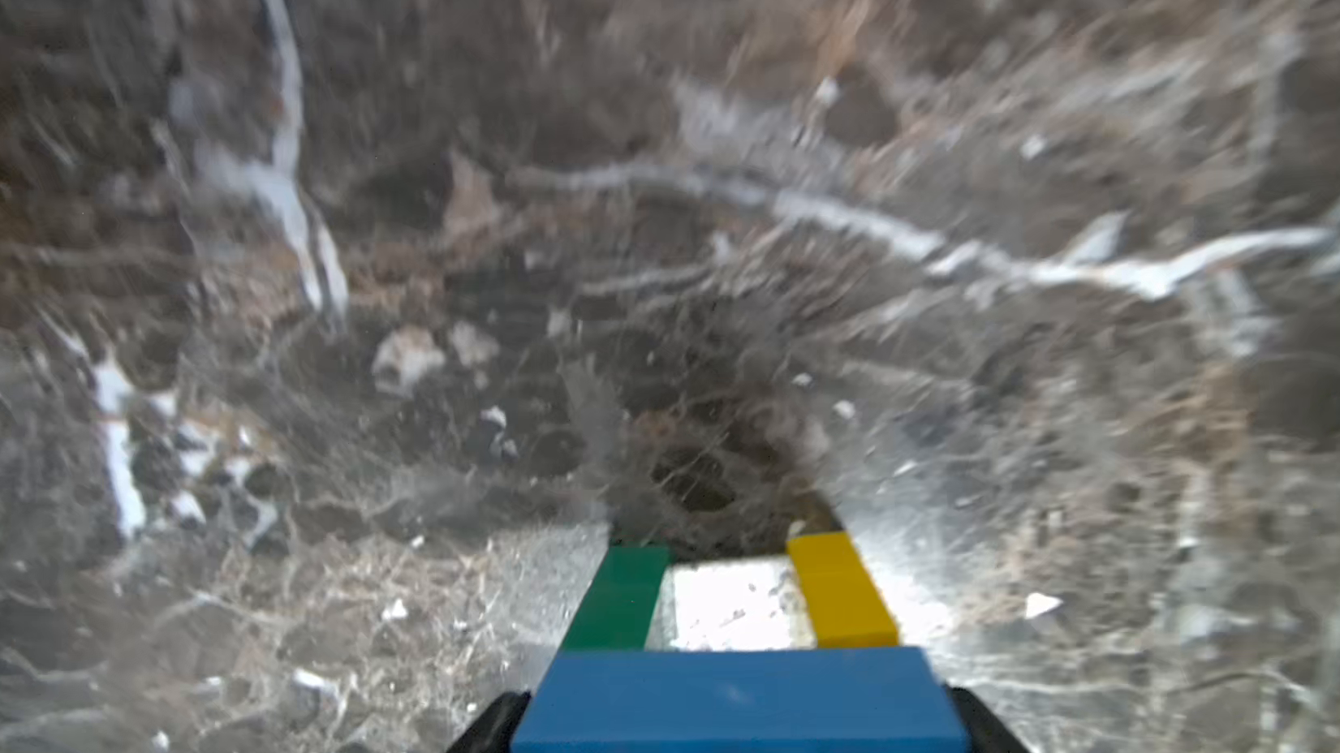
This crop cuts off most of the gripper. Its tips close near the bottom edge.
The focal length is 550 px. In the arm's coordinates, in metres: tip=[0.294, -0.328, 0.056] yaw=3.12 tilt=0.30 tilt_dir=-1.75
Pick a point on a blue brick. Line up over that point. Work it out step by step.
Blue brick: pixel (739, 741)
Where the gripper would land: (717, 589)
Gap right in the image: about 0.001 m
Gap up in the image: about 0.011 m (measured parallel to the ground, though from here the point appears below the landing spot)
Image right, in the arm's axes = (cos(yaw), sin(yaw)) = (cos(3.12), sin(3.12)) = (-1.000, 0.022)
Image up, in the arm's axes = (-sin(yaw), cos(yaw)) = (-0.022, -1.000)
Move = gap right * image right + gap up * image up = 0.001 * (-1.000, 0.022) + 0.011 * (-0.022, -1.000) = (-0.001, -0.011) m
Goal = tip + move = (0.294, -0.328) + (-0.001, -0.011) = (0.293, -0.339) m
Distance to move = sqrt((-0.001)^2 + (-0.011)^2) = 0.011 m
Lined up before the move (within 0.02 m)? 0.011 < 0.02, so yes
